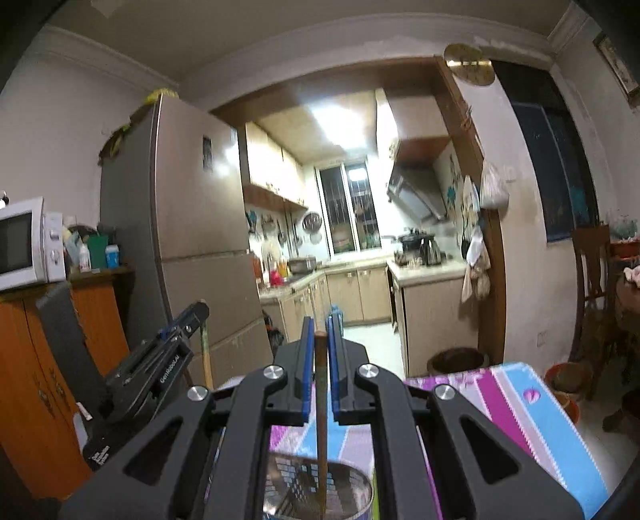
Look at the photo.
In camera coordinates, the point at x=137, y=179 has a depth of 719 mm.
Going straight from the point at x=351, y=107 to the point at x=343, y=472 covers 2501 mm.
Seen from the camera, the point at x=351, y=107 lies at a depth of 1987 mm.
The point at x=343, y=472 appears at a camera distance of 159 mm.
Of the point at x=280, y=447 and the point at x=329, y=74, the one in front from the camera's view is the point at x=280, y=447.
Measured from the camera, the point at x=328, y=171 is 3423 mm away.
